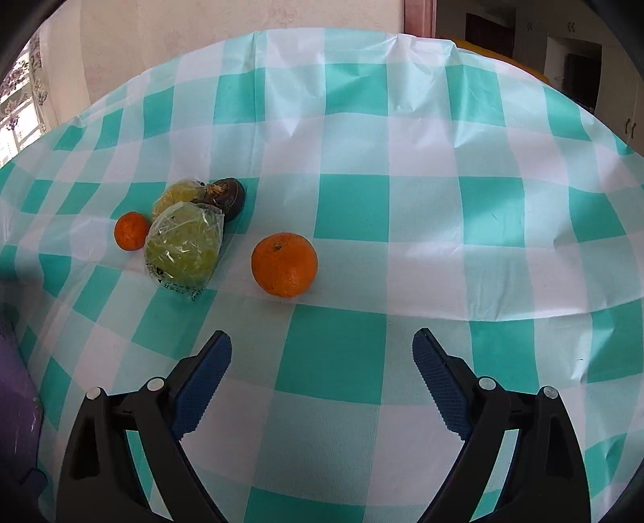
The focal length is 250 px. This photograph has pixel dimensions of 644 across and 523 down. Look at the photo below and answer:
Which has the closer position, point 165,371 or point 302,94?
point 165,371

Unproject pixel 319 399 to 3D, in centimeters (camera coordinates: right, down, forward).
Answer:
(-0.2, 6.9, 11.6)

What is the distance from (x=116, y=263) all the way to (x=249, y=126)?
18.9 centimetres

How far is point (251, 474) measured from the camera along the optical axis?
0.088m

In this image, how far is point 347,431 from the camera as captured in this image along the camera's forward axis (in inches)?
4.12

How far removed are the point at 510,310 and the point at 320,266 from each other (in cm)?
14.2

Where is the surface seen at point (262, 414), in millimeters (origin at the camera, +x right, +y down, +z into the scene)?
(-32, 77, 111)

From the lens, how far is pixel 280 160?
0.204m

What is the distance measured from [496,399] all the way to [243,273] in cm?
16.6

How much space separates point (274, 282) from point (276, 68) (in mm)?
197

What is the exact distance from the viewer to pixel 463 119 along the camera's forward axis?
16.2cm

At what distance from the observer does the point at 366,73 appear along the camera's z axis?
0.170m

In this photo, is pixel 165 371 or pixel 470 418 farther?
pixel 165 371

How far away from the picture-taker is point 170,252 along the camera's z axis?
13.5 cm

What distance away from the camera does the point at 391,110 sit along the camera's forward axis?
0.591ft

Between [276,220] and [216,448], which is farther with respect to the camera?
[276,220]

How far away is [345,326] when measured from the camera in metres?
0.144

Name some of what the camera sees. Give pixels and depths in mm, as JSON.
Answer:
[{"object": "plastic-wrapped green fruit", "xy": [184, 248], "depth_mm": 137}, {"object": "orange", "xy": [283, 264], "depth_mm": 141}, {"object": "teal-and-white tablecloth", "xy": [362, 201], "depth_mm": 188}, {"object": "yellowish wrapped fruit", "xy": [179, 194], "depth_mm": 189}, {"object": "dark brown fruit", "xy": [229, 197], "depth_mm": 190}]
